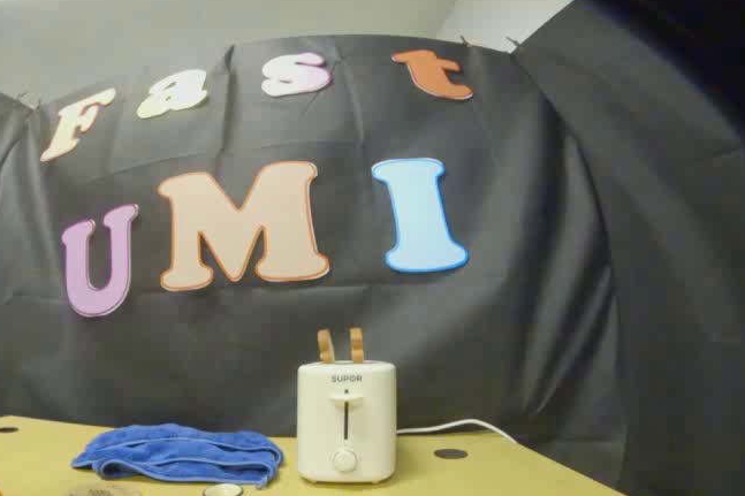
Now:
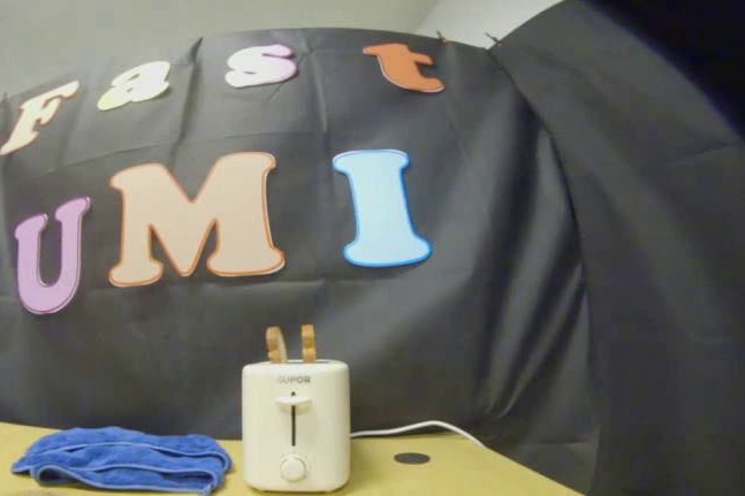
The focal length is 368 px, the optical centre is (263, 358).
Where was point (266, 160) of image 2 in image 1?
[308, 169]
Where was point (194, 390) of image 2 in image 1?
[242, 390]
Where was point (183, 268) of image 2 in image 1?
[232, 273]
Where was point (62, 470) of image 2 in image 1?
[126, 464]
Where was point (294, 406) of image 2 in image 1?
[347, 403]
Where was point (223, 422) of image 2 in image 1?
[271, 421]
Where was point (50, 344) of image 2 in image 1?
[100, 346]
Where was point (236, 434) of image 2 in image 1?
[288, 430]
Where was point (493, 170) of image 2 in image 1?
[524, 177]
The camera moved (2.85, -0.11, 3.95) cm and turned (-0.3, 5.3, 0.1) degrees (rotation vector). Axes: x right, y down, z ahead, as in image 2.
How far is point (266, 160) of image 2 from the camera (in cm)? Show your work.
Same point in image 1: (308, 169)
Lens distortion: too large to triangulate
Depth ≈ 74.3 cm
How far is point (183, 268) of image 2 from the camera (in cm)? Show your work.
Same point in image 1: (232, 273)
Lens distortion: too large to triangulate
Depth ≈ 76.4 cm
